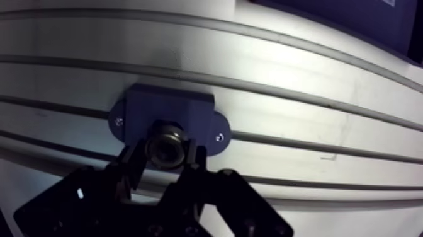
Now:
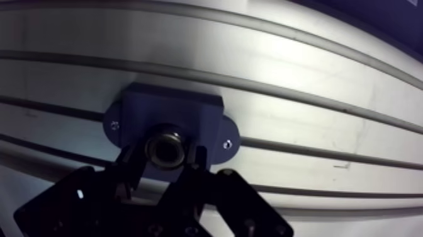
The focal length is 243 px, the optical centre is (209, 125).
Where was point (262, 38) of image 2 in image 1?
[248, 41]
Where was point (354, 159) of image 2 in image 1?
[340, 152]
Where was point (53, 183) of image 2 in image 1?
[60, 178]
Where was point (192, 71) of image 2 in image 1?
[187, 72]
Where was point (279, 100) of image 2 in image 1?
[266, 97]
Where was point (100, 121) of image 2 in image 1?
[105, 119]
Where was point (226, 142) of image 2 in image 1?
[219, 136]
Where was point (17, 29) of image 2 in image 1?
[29, 36]
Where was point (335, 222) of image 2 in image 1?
[326, 213]
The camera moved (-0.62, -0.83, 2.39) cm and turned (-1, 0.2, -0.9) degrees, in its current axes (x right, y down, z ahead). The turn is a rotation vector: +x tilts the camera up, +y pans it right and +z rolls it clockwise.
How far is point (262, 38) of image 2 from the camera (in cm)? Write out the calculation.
Match in image 1: (248, 41)
Lens distortion: too large to triangulate
Estimated depth ≈ 17.4 cm
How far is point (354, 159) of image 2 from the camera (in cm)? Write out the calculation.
Match in image 1: (340, 152)
Lens distortion: too large to triangulate
Estimated depth ≈ 22.5 cm
